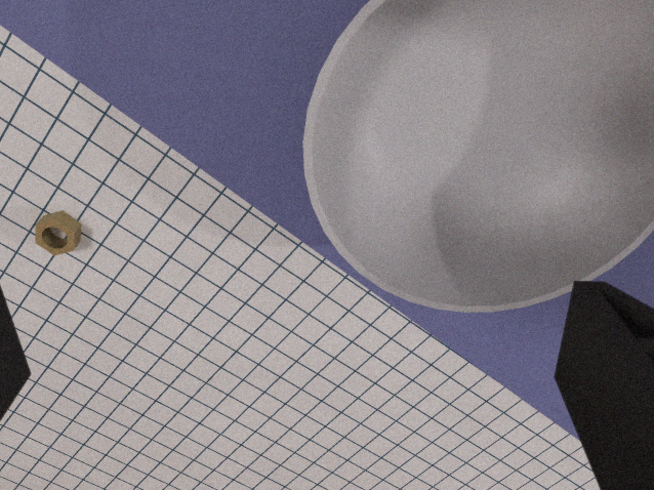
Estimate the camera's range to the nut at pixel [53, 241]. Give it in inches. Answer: ~10.0 in.
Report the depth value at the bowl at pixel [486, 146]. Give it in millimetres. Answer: ~233 mm.
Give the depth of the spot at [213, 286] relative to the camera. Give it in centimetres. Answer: ~27.3 cm.
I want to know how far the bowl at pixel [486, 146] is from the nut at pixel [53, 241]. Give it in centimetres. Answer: ~18.7 cm.
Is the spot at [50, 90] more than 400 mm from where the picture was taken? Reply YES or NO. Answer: NO.
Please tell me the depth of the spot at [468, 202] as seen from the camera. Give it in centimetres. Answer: ~24.6 cm.
